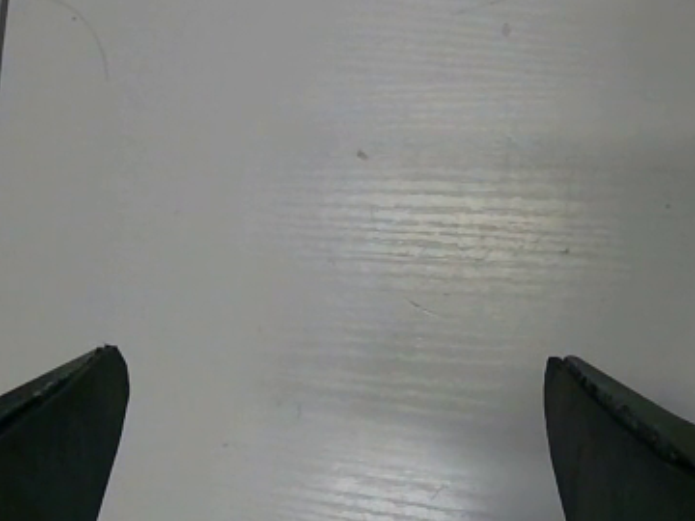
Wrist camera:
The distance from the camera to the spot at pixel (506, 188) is 255mm.
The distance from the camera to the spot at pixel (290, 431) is 267mm.
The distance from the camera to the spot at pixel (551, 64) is 255mm.
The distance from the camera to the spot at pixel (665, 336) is 239mm.
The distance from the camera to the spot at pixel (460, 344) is 255mm.
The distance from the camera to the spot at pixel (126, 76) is 295mm.
